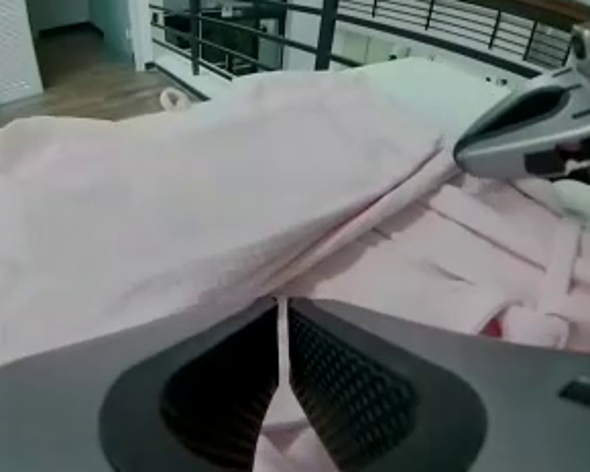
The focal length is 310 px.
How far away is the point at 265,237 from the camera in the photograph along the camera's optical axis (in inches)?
6.93

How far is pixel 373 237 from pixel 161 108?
6.796 feet

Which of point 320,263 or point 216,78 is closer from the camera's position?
point 320,263

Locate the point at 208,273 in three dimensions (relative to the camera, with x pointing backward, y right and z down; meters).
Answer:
(-0.160, -0.045, 0.021)

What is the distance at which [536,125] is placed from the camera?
0.159 metres

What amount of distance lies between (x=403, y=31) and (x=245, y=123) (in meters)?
1.011

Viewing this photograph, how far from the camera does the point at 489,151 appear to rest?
0.188m

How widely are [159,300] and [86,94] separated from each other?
258.6 cm

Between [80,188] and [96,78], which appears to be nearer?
[80,188]

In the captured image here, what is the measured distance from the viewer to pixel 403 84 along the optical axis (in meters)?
0.437

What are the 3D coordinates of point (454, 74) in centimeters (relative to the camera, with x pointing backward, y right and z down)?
(-53.8, 34.3, -32.0)

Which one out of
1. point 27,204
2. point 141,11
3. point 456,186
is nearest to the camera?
point 27,204

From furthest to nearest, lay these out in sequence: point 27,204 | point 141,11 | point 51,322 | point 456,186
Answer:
point 141,11, point 456,186, point 27,204, point 51,322

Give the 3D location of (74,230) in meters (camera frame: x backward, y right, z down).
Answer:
(-0.161, -0.132, 0.003)

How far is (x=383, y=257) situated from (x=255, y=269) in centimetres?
7.8

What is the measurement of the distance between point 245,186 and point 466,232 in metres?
0.157

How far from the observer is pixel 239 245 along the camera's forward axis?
171mm

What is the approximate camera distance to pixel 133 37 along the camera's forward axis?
209.2 cm

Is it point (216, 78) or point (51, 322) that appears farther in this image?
point (216, 78)

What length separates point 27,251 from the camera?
0.145m

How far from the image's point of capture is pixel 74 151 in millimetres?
207

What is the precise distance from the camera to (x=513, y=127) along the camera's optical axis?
175 mm

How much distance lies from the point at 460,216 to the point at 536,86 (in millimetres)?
113
